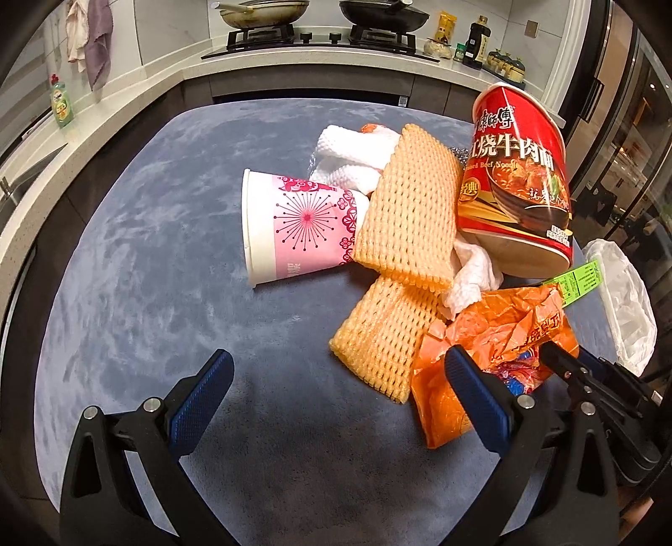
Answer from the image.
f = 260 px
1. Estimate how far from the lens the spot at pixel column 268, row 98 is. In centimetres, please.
60.6
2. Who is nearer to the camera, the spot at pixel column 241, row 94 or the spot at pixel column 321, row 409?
spot at pixel column 321, row 409
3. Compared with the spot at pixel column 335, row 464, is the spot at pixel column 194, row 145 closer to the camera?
nope
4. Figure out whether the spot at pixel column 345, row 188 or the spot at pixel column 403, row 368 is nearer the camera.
spot at pixel column 403, row 368
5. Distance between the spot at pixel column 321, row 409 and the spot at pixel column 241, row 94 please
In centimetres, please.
79.0
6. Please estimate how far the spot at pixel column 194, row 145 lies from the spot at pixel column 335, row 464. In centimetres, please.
39.6
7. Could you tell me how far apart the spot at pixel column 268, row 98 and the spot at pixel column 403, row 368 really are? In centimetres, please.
76.5
